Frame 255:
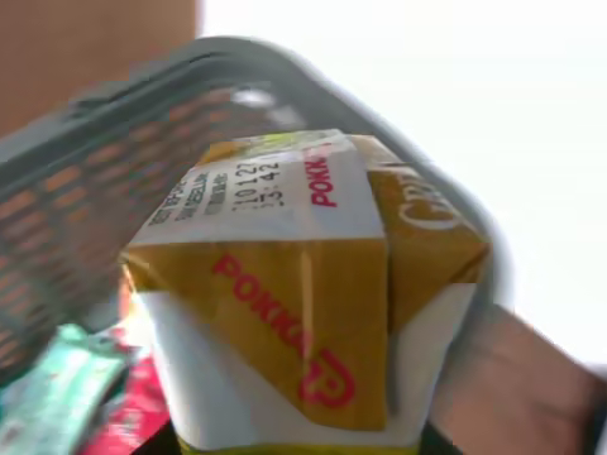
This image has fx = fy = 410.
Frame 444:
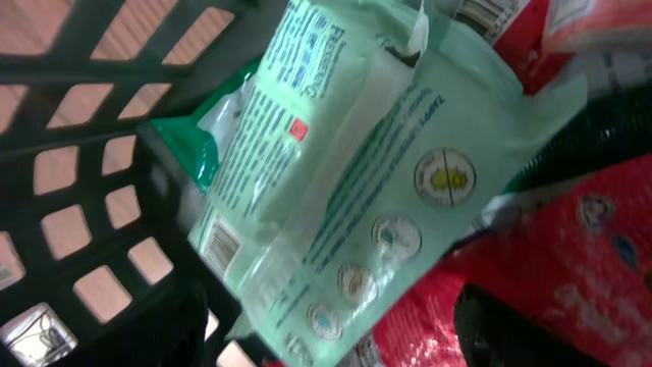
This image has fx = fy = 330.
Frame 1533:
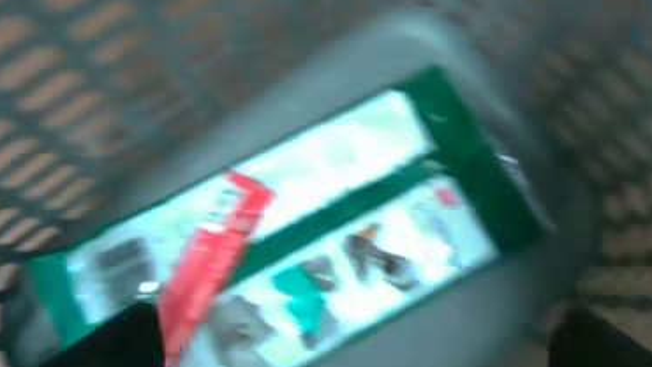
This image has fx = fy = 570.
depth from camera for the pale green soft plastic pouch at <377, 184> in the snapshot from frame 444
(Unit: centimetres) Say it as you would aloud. eight centimetres
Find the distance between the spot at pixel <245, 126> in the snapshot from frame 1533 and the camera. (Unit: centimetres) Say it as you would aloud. thirty-nine centimetres
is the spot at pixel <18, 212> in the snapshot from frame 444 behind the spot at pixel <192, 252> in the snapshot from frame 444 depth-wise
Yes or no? no
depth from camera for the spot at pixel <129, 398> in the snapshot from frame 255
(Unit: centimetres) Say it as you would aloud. thirty-seven centimetres
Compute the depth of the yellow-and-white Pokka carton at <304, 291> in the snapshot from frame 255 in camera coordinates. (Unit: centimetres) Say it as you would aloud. six centimetres
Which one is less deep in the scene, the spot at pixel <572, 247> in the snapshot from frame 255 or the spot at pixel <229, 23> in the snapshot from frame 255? the spot at pixel <572, 247> in the snapshot from frame 255
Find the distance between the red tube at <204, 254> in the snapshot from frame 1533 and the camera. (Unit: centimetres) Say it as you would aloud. thirty-seven centimetres
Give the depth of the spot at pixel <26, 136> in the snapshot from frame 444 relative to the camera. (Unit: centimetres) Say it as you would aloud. nine centimetres
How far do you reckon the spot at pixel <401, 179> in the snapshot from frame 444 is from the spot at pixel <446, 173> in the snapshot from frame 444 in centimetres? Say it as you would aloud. one centimetre
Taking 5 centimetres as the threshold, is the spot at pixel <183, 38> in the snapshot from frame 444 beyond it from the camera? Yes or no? yes
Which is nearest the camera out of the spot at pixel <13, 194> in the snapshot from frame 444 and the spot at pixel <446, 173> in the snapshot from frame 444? the spot at pixel <446, 173> in the snapshot from frame 444
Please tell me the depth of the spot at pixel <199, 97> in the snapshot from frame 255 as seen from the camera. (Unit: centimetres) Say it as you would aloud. thirty-four centimetres
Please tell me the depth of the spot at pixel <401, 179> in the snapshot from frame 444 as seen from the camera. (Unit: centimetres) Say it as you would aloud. eight centimetres
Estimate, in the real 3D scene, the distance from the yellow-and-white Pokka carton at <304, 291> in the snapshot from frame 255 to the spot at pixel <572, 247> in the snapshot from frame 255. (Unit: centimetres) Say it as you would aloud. fifty-two centimetres
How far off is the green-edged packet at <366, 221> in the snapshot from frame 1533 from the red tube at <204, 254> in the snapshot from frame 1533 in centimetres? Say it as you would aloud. ten centimetres
